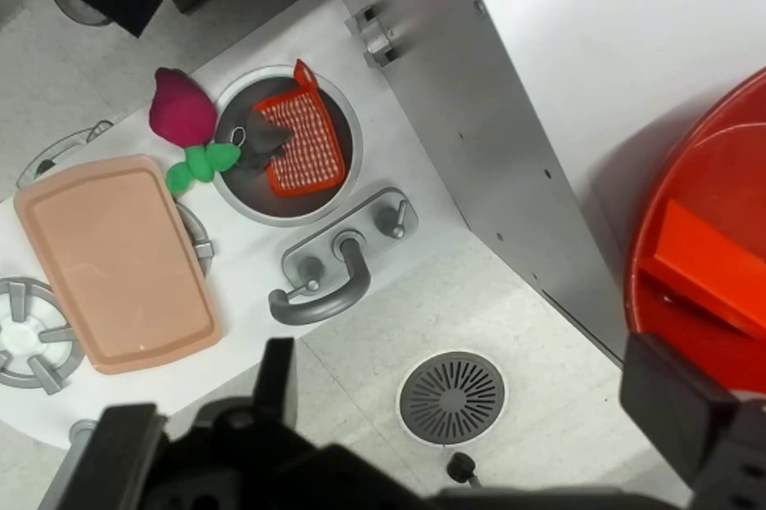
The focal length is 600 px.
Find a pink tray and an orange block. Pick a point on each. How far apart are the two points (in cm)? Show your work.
Pink tray: pixel (117, 262), depth ≈ 62.6 cm
Orange block: pixel (723, 274), depth ≈ 25.7 cm
Difference in the image plane ≈ 40.5 cm
Depth difference = 62.6 - 25.7 = 36.9 cm
Straight-line distance = sqrt(difference in the image plane^2 + depth difference^2) = sqrt(40.5^2 + 36.9^2) = 54.8 cm
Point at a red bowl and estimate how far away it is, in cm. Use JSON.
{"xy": [748, 173], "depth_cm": 26.9}
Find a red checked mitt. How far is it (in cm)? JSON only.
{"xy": [305, 151], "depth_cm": 64.2}
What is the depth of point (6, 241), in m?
0.62
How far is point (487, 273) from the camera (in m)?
1.16
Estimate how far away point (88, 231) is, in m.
0.61
